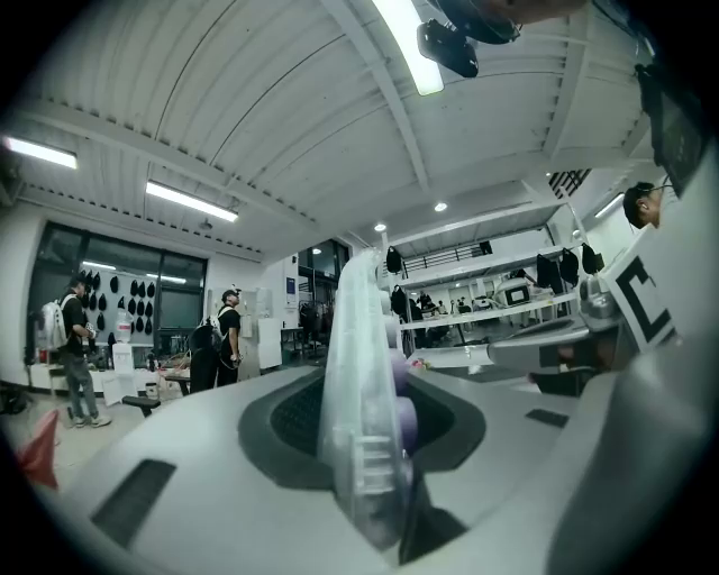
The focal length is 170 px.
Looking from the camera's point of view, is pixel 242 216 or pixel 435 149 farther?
pixel 242 216

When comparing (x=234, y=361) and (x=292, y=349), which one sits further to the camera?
(x=292, y=349)

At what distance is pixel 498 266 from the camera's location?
129.3cm

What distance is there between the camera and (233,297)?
2.002 meters

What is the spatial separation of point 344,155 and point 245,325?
123.98 inches

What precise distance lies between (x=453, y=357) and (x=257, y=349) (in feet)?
10.878

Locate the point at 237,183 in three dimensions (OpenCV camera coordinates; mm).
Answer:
(-1498, -1247, 1615)

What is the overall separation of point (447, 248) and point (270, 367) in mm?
3802

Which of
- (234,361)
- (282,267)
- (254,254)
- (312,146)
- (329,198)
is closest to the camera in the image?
(312,146)

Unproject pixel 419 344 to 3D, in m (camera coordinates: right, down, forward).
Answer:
(0.852, 0.849, 2.311)

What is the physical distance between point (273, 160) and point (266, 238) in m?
1.949

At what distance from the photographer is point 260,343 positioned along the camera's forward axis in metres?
2.971

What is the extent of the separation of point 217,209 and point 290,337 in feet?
10.855

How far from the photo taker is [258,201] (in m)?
1.896

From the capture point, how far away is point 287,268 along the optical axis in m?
4.456

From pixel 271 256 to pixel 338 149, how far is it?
2.898 m

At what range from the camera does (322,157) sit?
1.606 meters

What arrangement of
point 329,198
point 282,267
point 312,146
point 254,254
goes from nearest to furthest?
point 312,146
point 329,198
point 254,254
point 282,267

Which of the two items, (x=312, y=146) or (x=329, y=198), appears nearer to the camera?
(x=312, y=146)

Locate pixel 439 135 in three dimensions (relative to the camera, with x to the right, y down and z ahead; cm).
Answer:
(84.8, -161.7, 136.4)

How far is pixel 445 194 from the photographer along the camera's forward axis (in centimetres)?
208.6

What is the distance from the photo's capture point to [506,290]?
1.236 metres

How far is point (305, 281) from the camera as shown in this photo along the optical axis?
17.686 ft
